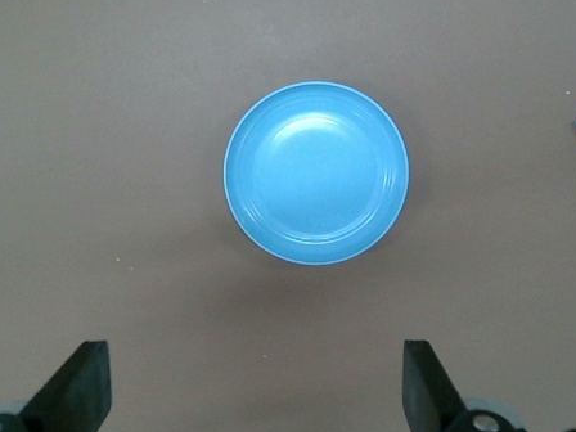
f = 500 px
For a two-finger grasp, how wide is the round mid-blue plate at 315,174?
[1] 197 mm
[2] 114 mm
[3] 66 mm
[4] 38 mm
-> [1] 197 mm
